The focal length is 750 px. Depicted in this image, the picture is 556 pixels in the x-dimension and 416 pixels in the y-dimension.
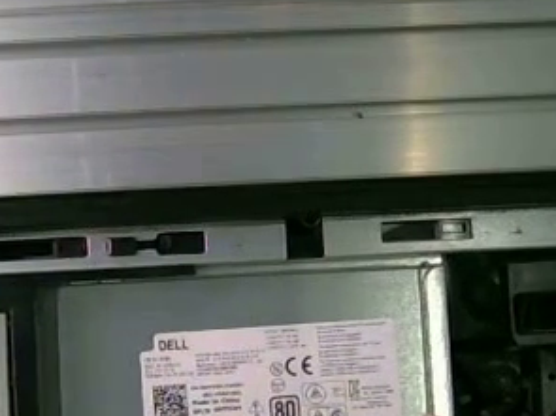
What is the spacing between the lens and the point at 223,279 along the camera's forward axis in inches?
8.69

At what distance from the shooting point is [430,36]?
42.2cm

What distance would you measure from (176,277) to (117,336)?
24 mm

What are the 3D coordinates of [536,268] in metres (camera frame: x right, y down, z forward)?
(0.078, 0.019, 0.239)

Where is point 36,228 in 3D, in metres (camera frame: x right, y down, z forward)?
(-0.068, 0.005, 0.206)

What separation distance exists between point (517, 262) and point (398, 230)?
0.136 ft

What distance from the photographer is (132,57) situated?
0.394 meters

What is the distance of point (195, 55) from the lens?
39.9 centimetres

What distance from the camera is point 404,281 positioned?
0.754ft

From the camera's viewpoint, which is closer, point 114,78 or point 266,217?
point 266,217

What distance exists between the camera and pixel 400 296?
22.9 cm

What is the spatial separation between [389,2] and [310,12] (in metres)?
0.043

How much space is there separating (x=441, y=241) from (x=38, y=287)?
0.385ft

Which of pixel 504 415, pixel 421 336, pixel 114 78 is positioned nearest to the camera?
pixel 421 336

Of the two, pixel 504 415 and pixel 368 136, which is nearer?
pixel 504 415

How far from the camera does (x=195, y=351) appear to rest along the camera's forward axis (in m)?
0.217

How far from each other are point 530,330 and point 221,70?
223 mm

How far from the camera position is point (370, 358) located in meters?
0.225

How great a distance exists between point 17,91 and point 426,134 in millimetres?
214

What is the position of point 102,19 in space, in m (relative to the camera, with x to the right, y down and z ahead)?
(-0.092, -0.098, 0.394)

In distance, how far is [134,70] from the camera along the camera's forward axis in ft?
1.288

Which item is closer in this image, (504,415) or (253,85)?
(504,415)

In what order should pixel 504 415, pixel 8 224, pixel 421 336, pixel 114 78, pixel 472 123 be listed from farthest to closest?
1. pixel 472 123
2. pixel 114 78
3. pixel 504 415
4. pixel 421 336
5. pixel 8 224
